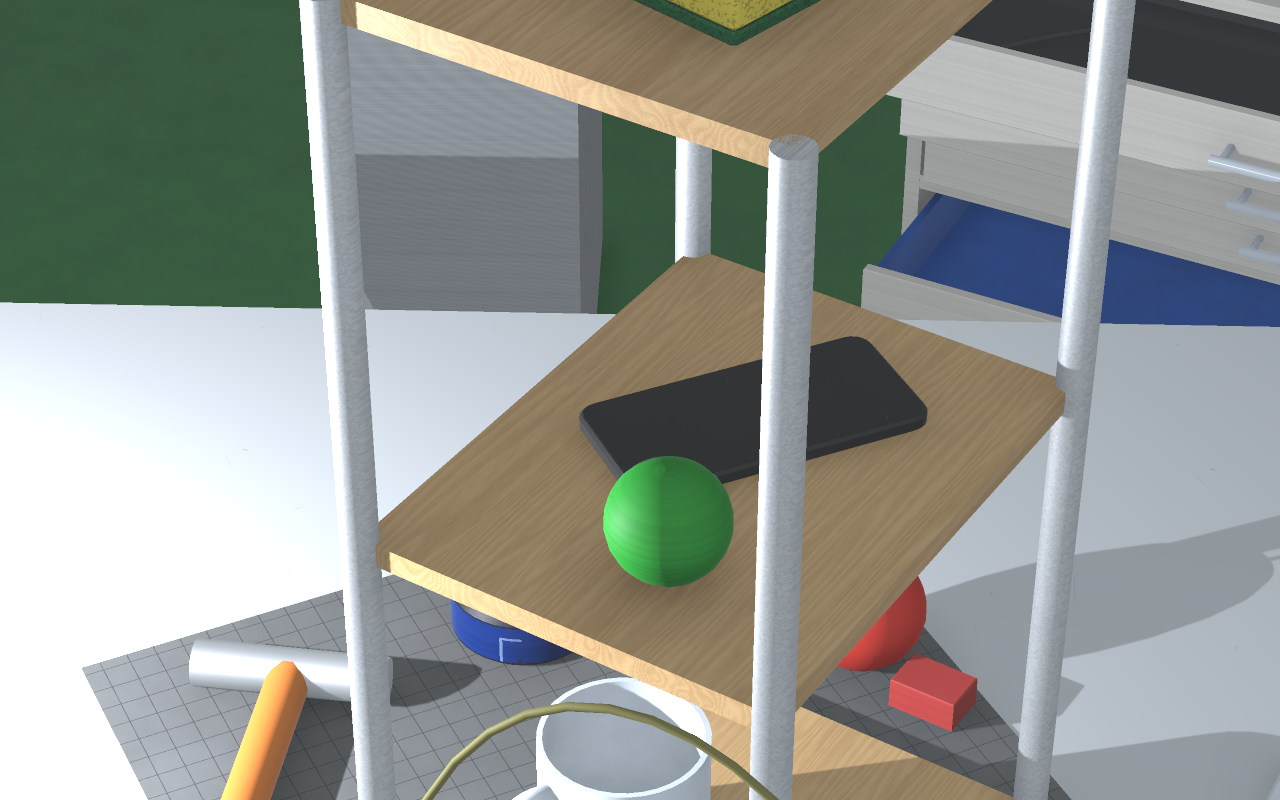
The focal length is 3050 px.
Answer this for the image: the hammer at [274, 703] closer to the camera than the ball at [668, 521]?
No.
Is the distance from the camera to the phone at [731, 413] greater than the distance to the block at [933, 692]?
No.
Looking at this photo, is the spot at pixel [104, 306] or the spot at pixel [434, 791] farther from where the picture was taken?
The spot at pixel [104, 306] is the farther one.
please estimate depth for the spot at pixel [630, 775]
That's 5.3 ft.
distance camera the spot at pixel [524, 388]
The depth is 6.4 ft.
